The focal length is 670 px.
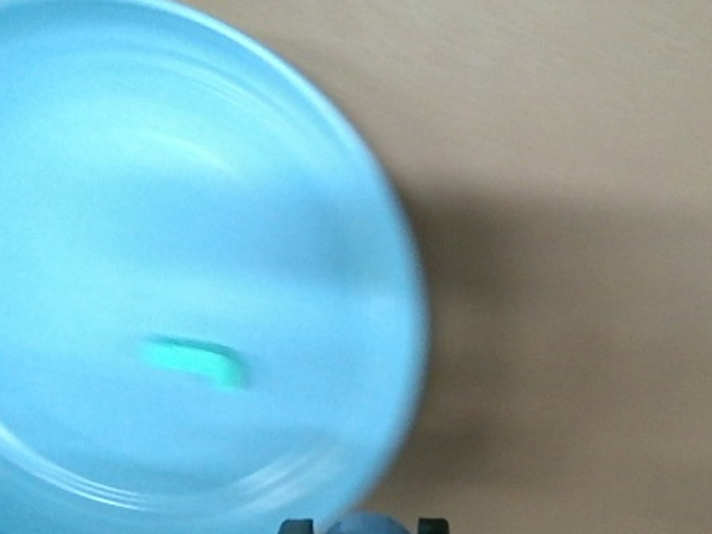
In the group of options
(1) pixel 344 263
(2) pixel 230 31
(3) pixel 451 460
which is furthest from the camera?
(3) pixel 451 460

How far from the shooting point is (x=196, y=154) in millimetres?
221

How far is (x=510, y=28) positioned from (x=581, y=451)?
14.9cm

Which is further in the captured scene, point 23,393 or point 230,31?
point 23,393

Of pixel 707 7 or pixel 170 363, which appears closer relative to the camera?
pixel 707 7

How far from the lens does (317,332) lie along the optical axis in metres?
0.23

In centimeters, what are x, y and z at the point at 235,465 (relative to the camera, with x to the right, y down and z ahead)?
(-4.3, 7.2, 24.3)

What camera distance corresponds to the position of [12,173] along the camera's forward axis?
0.23m

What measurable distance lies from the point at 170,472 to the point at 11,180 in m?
0.12

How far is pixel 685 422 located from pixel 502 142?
0.396 feet

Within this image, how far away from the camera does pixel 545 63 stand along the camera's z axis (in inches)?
8.24

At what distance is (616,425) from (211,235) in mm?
157

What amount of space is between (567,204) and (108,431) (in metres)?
0.18

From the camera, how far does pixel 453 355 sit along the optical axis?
234 mm

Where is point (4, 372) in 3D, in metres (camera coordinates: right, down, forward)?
(-0.126, 0.038, 0.246)

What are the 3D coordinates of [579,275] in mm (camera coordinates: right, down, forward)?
(76, 3, 223)

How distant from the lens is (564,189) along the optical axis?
21.7 centimetres

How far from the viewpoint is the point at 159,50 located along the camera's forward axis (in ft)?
0.69

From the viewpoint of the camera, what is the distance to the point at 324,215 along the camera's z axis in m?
0.22

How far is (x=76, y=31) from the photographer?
20.8 cm

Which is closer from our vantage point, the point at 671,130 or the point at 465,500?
the point at 671,130

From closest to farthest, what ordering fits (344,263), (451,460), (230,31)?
(230,31)
(344,263)
(451,460)
